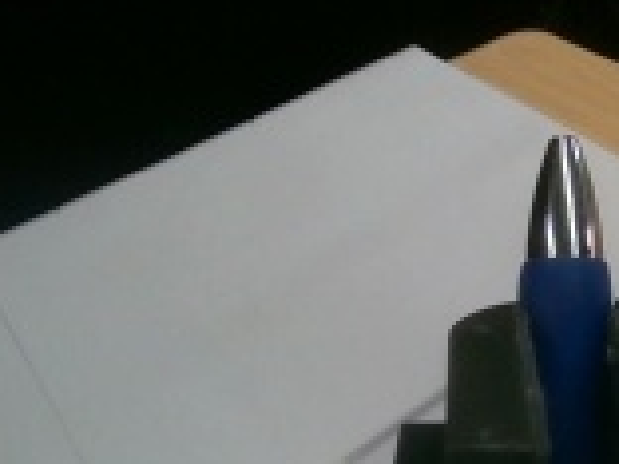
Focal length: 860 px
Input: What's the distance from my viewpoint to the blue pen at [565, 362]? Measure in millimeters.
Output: About 93 millimeters
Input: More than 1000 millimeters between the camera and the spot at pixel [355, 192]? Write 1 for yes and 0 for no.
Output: 0
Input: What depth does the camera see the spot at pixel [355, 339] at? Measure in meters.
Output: About 0.383 meters
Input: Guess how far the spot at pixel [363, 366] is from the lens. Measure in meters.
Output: About 0.369 meters
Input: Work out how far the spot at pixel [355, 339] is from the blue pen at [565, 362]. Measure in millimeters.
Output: About 293 millimeters
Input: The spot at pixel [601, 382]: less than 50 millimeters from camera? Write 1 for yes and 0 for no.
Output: 0
